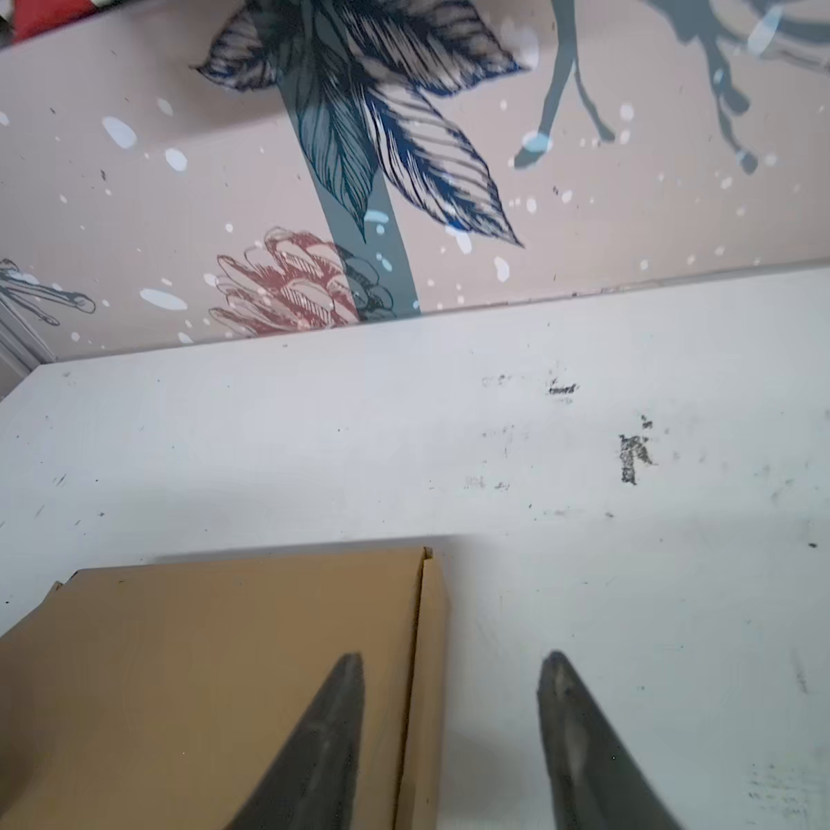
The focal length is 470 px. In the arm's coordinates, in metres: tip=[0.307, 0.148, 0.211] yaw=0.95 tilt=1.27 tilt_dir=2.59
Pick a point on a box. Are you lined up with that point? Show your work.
Box: at (137, 698)
Going straight down, the gripper lands at: (536, 824)
Offset right in the image ≈ -0.192 m
Offset up in the image ≈ 0.040 m
Image right, in the arm's axes = (cos(yaw), sin(yaw)) = (cos(0.95), sin(0.95)) = (0.582, 0.813)
Image up, in the arm's axes = (-sin(yaw), cos(yaw)) = (-0.813, 0.582)
Move = offset right × image right + offset up × image up = -0.192 × (0.582, 0.813) + 0.040 × (-0.813, 0.582) = (-0.144, -0.133) m
Goal = tip + move = (0.307, 0.148) + (-0.144, -0.133) = (0.163, 0.015) m
Length of the move = √((-0.144)² + (-0.133)²) = 0.196 m
Lined up (within 0.02 m)? 0.196 ≥ 0.02, so no
